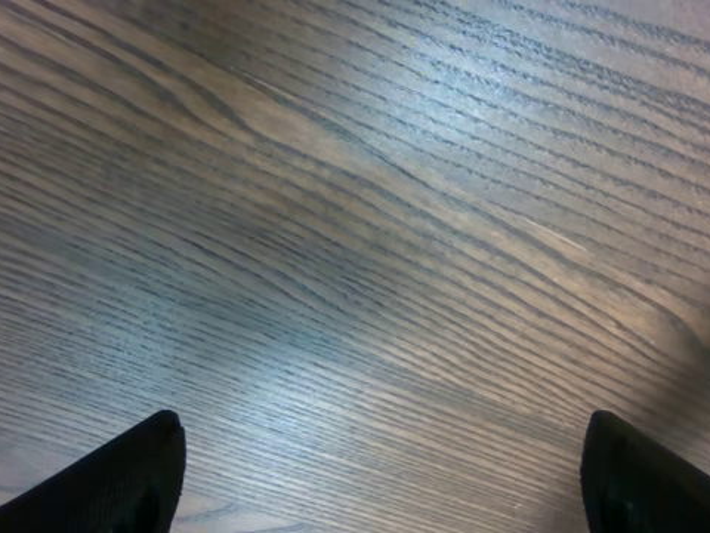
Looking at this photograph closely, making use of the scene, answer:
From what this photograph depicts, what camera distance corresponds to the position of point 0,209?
156 mm

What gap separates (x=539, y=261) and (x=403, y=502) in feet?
0.410

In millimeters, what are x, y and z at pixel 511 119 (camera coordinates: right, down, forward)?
(52, -49, 158)

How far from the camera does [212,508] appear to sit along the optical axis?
8.20 inches

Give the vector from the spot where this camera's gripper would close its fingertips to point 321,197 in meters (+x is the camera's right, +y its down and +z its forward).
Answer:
(-0.014, -0.057, 0.068)

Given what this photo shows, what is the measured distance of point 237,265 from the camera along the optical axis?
0.556 feet

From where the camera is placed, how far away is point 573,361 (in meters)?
0.196

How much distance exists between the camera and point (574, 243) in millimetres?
176

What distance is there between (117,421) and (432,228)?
14.1 centimetres

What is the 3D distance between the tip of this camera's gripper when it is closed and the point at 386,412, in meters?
0.106

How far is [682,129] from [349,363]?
14.7cm

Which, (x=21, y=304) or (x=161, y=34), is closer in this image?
(x=161, y=34)

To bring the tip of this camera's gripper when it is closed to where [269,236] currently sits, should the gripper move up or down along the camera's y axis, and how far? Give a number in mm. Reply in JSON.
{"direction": "up", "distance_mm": 44}

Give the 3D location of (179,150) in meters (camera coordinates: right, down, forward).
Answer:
(-0.055, -0.037, 0.154)

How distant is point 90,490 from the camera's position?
6.7 cm

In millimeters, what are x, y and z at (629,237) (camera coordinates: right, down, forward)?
(104, -11, 177)

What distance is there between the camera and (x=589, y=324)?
189 millimetres

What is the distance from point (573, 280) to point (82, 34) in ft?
0.599

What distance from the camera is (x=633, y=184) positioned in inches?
6.66

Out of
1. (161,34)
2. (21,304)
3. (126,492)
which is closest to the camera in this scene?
(126,492)

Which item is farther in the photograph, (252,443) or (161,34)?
(252,443)

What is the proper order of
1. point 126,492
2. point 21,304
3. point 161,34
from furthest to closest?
point 21,304, point 161,34, point 126,492

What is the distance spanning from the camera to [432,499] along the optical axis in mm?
217

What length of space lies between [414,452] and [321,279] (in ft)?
0.298

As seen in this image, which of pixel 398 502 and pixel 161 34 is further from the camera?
pixel 398 502

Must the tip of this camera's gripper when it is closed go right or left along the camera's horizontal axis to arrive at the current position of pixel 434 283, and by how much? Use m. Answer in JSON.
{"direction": "right", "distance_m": 0.027}
